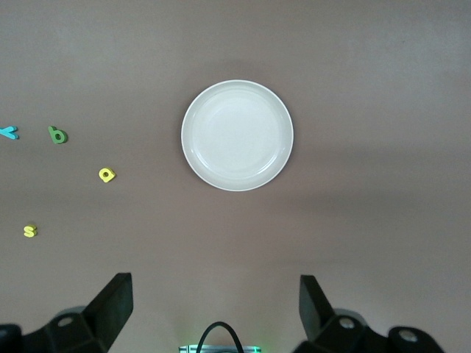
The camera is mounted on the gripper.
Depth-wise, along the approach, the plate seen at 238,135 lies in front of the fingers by 371 millimeters.
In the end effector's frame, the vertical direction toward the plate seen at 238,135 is up.
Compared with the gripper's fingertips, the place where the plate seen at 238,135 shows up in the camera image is higher.
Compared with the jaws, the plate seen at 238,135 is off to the right.
